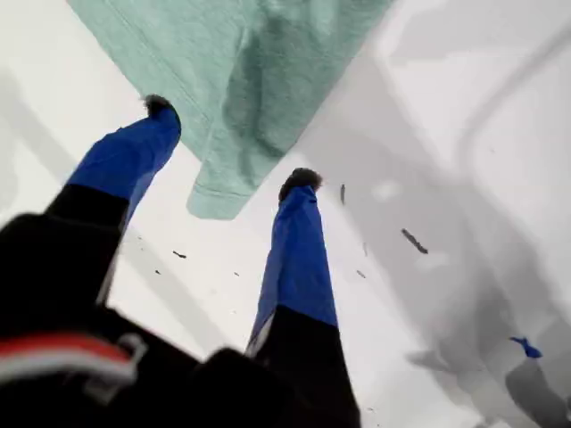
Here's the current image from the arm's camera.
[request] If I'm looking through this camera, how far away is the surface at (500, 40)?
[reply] 147mm
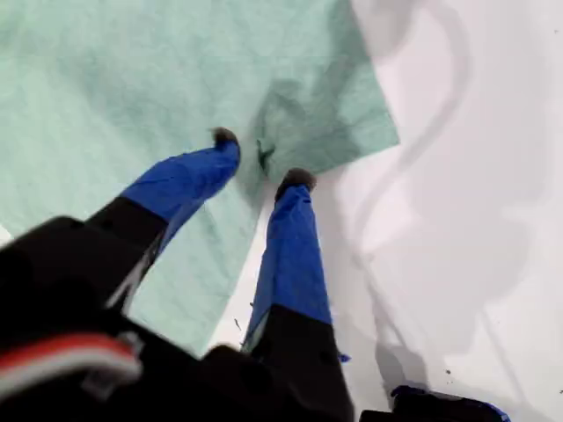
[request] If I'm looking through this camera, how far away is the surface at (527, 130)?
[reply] 236mm
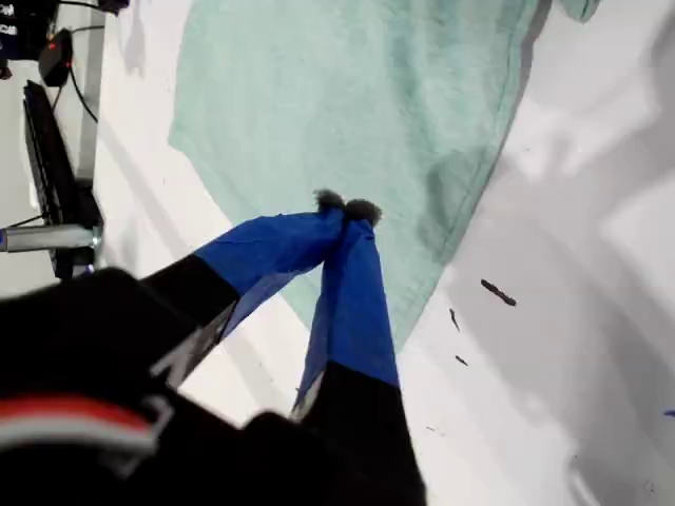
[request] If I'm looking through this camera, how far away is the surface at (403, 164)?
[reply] 208mm
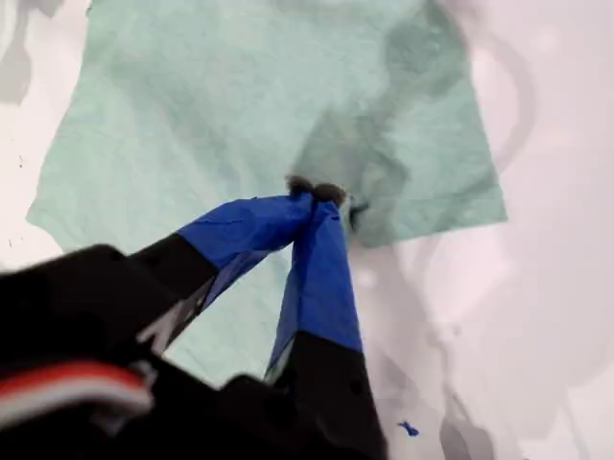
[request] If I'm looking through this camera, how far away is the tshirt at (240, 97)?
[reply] 317mm
